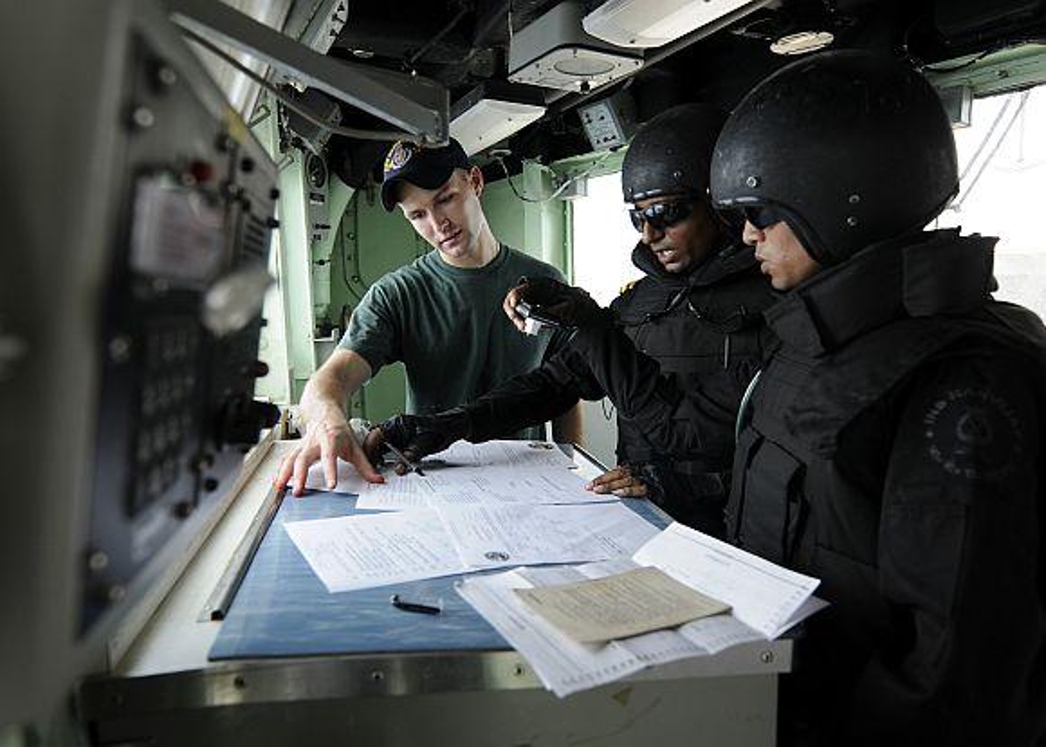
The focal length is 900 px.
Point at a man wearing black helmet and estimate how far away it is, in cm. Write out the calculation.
Position in the image: (660, 322)
Edge pixels: (596, 488), (722, 116)
Size in the image = √((722 − 596)² + (488 − 116)²) = 393 px
Actual size ≈ 66.4 cm
Depth = focal length × actual size ÷ size in the image = 900 × 66.4 ÷ 393 = 152.1 cm
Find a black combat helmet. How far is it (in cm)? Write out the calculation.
Position in the image: (839, 152)
Edge pixels: (715, 154), (954, 150)
Size in the image = √((954 − 715)² + (154 − 150)²) = 239 px
Actual size ≈ 29.9 cm
Depth = focal length × actual size ÷ size in the image = 900 × 29.9 ÷ 239 = 112.6 cm
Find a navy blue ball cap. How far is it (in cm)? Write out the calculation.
Position in the image: (419, 168)
Edge pixels: (381, 181), (464, 150)
Size in the image = √((464 − 381)² + (181 − 150)²) = 89 px
Actual size ≈ 16.5 cm
Depth = focal length × actual size ÷ size in the image = 900 × 16.5 ÷ 89 = 166.9 cm
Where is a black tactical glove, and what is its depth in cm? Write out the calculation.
Position in the image: (565, 304)
Edge pixels: (520, 282), (612, 322)
Size in the image = √((612 − 520)² + (322 − 282)²) = 100 px
Actual size ≈ 16.6 cm
Depth = focal length × actual size ÷ size in the image = 900 × 16.6 ÷ 100 = 149.4 cm
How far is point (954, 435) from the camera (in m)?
0.92
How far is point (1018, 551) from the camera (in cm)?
90.5
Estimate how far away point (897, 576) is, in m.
0.94
